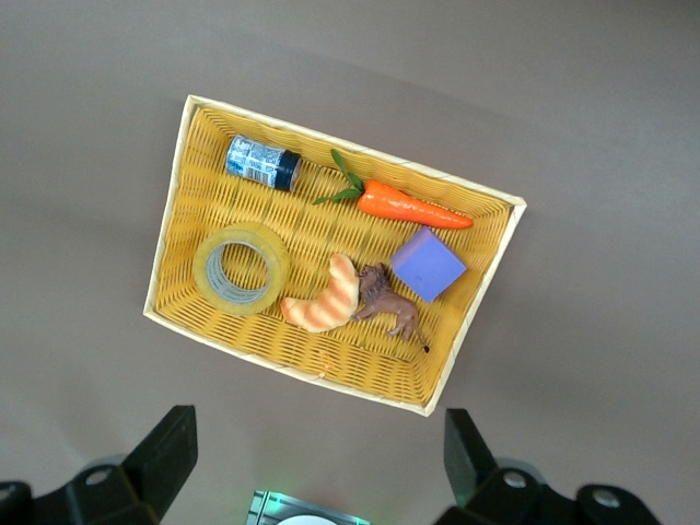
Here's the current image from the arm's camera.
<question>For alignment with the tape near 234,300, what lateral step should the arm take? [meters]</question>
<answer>Just about 0.135 meters to the left.</answer>
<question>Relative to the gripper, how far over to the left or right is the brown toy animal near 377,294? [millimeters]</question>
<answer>46 millimeters to the right, approximately.</answer>
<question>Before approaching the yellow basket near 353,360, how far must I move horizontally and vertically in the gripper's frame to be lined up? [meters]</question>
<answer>It's 0.016 meters to the right and 0.116 meters down in the gripper's frame.</answer>
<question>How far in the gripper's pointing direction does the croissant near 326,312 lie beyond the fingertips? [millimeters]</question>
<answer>377 millimeters ahead.</answer>
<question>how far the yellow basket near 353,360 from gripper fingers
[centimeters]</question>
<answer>It's 41.2 centimeters.</answer>
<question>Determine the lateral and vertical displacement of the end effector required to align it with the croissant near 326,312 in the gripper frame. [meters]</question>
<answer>The sideways and vertical offset from the gripper's axis to the croissant near 326,312 is 0.019 meters to the left and 0.046 meters down.</answer>
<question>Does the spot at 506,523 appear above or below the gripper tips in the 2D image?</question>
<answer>The spot at 506,523 appears below the gripper tips in the 2D image.</answer>
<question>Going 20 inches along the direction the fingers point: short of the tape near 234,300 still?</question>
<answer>no</answer>
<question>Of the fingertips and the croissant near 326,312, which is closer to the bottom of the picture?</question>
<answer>The fingertips are nearer the bottom of the picture than the croissant near 326,312.</answer>
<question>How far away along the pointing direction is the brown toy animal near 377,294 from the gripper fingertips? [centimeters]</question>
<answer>37.4 centimeters more.</answer>
